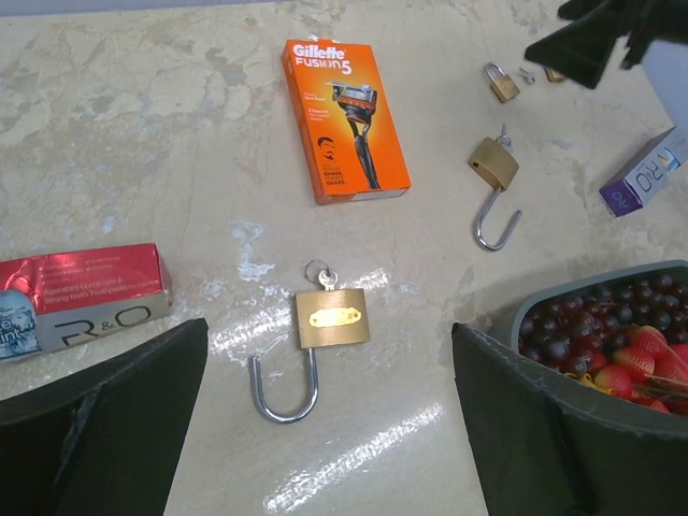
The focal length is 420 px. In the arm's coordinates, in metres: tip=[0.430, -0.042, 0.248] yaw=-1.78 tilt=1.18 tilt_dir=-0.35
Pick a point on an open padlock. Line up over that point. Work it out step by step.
Open padlock: at (331, 318)
Where the gripper would land: (250, 370)
Offset right in the image ~ 0.067 m
Offset up in the image ~ 0.046 m
Image right, in the arm's axes = (cos(yaw), sin(yaw)) = (cos(-1.78), sin(-1.78)) = (-0.208, -0.978)
Image up, in the arm's axes = (-sin(yaw), cos(yaw)) = (0.978, -0.208)
Move = offset right * image right + offset up * image up = 0.067 * (-0.208, -0.978) + 0.046 * (0.978, -0.208) = (0.031, -0.075) m
Goal = tip + move = (0.430, -0.042) + (0.031, -0.075) = (0.461, -0.117) m
Length of the move = sqrt(0.031**2 + (-0.075)**2) = 0.081 m
Lined up before moving (within 0.02 m)? 0.081 >= 0.02, so no
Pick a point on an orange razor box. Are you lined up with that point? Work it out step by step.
Orange razor box: at (346, 119)
Where the gripper would land: (250, 370)
Offset right in the image ~ 0.077 m
Offset up in the image ~ 0.252 m
Image right, in the arm's axes = (cos(yaw), sin(yaw)) = (cos(-1.78), sin(-1.78)) = (-0.208, -0.978)
Image up, in the arm's axes = (-sin(yaw), cos(yaw)) = (0.978, -0.208)
Move = offset right * image right + offset up * image up = 0.077 * (-0.208, -0.978) + 0.252 * (0.978, -0.208) = (0.230, -0.128) m
Goal = tip + move = (0.430, -0.042) + (0.230, -0.128) = (0.660, -0.170) m
Length of the move = sqrt(0.230**2 + (-0.128)**2) = 0.263 m
Lined up (within 0.02 m)? 0.263 >= 0.02, so no
